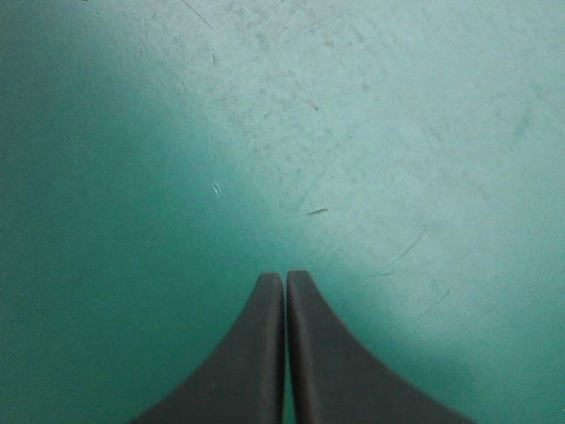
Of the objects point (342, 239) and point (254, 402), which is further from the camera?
point (342, 239)

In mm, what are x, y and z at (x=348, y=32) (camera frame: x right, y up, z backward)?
(35, 79, -220)

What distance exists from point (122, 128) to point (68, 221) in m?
0.05

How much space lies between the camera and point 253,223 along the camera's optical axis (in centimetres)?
20.7

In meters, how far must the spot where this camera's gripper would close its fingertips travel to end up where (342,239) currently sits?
0.08

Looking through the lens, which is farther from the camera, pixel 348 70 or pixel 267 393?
pixel 348 70

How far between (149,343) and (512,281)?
0.530 feet

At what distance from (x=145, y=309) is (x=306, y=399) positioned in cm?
15.9

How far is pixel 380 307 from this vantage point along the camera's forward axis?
0.624 ft

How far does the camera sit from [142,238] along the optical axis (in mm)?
214

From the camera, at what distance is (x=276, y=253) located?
20.2 centimetres

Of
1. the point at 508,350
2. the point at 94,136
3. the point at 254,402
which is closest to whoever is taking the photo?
the point at 254,402

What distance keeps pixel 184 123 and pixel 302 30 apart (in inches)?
3.03

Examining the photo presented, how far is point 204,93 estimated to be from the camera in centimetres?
22.6

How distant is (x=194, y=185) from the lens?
0.22 m

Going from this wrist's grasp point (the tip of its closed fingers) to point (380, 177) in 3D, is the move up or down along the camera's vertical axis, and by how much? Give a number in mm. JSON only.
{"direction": "up", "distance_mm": 37}

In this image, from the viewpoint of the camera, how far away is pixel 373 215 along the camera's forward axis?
0.653ft

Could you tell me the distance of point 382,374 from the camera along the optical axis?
0.07 meters

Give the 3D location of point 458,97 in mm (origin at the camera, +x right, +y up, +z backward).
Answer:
(83, 43, -204)

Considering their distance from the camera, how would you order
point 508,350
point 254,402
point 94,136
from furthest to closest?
point 94,136 → point 508,350 → point 254,402

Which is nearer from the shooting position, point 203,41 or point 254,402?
point 254,402

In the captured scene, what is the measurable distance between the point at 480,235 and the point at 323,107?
3.62 inches

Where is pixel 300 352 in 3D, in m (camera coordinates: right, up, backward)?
(0.004, -0.030, -0.080)

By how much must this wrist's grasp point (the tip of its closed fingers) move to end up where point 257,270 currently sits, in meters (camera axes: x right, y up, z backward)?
(-0.012, -0.006, -0.082)

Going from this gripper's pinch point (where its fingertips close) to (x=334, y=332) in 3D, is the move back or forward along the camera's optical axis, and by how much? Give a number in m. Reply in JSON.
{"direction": "back", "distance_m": 0.035}

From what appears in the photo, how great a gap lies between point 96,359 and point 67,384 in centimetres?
1.8

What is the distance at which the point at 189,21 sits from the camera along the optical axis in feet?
0.78
